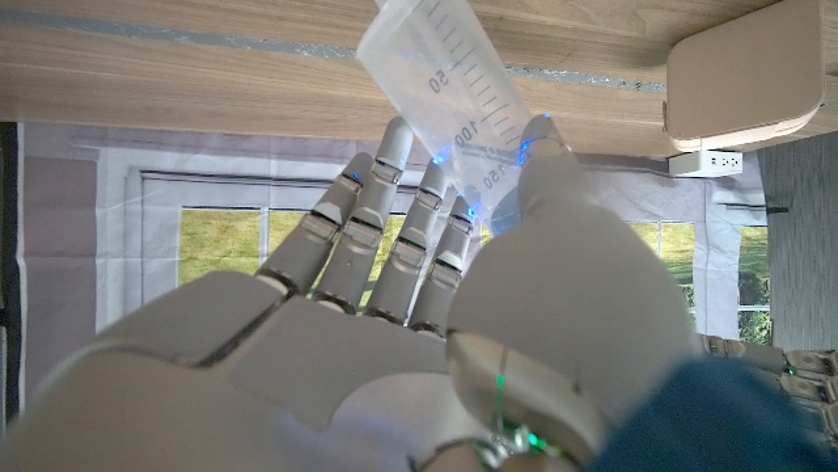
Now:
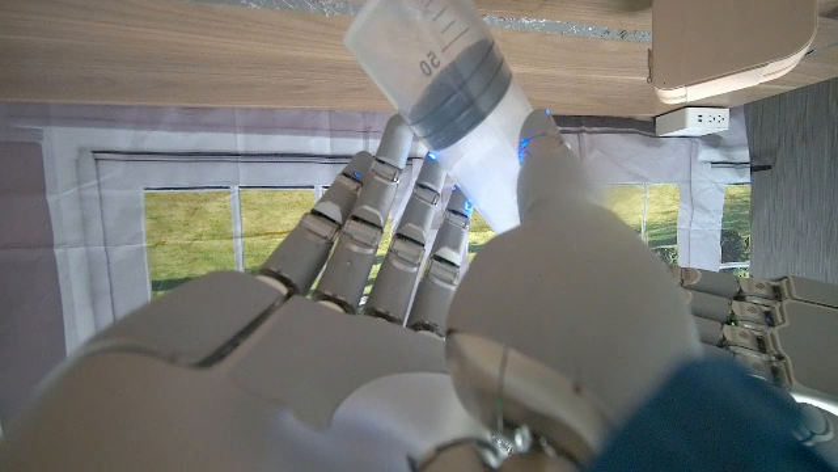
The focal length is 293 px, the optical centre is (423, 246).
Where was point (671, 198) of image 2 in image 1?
[685, 237]
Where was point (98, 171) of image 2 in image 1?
[144, 188]
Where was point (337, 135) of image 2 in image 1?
hidden
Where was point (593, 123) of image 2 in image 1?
[607, 162]
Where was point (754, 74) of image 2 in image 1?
[767, 130]
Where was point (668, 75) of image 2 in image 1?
[683, 126]
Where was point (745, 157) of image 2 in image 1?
[761, 200]
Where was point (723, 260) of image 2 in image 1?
[741, 302]
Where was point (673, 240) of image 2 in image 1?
[689, 279]
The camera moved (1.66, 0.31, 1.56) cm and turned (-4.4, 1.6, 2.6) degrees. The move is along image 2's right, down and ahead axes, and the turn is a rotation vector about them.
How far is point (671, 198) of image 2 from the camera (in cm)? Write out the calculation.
Same point in image 1: (685, 237)
Lens distortion: small
With the camera's turn undone = (685, 237) rotated by (4.4, -1.6, -2.6) degrees = (671, 203)
Parallax in y = 203 − 198 = 5 px, too small to triangulate
Depth ≈ 70.6 cm
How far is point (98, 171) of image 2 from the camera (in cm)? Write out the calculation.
Same point in image 1: (144, 188)
Lens distortion: small
With the camera's turn undone = (144, 188) rotated by (4.4, -1.6, -2.6) degrees = (120, 176)
Parallax in x = 120 − 98 = 22 px
Pixels from centre = 120 − 423 = -303 px
Depth = (focal length × move right − pixels from centre × move ahead) ÷ parallax = (293 × 1.66 − (-303) × 1.56) ÷ 22 = (486.38 − (-472.68)) ÷ 22 = 959.06 ÷ 22 = 43.6 cm
